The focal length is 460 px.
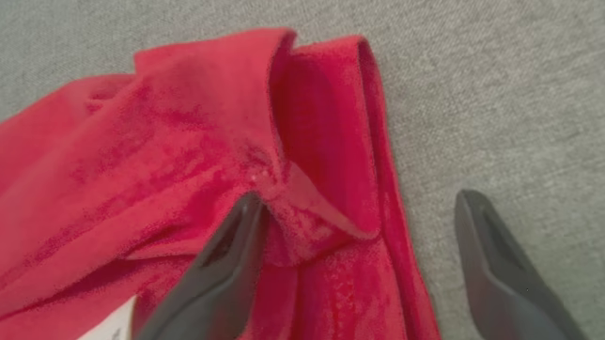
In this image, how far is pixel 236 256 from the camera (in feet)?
0.282

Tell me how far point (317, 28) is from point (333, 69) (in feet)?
0.086

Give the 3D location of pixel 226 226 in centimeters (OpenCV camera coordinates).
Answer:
(-1.5, 1.1, 9.3)

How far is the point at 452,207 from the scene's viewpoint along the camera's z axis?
103 millimetres

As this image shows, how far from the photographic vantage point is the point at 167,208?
4.61 inches

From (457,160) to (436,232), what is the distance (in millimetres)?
18

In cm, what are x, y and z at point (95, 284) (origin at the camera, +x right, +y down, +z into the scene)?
(-5.4, 3.0, 12.9)

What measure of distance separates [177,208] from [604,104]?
3.97 inches

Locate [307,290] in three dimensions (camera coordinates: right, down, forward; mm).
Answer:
(1, 28, 108)

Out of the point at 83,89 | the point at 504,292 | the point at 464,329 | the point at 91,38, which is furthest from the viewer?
the point at 91,38

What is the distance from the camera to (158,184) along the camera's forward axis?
0.398 feet

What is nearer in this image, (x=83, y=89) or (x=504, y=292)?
(x=504, y=292)

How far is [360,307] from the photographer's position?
0.101 meters

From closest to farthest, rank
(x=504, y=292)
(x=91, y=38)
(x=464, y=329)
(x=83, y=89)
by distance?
(x=504, y=292)
(x=464, y=329)
(x=83, y=89)
(x=91, y=38)

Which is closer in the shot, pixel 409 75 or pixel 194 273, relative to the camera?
pixel 194 273

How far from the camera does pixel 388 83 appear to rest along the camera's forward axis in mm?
118

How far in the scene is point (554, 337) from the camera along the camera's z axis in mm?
66

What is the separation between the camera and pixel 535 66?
0.102 m

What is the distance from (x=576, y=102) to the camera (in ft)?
0.316

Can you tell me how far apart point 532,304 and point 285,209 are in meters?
0.053

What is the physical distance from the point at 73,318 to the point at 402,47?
11.1 cm

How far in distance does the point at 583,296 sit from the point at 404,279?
0.036 metres

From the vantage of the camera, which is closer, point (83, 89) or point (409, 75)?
point (409, 75)
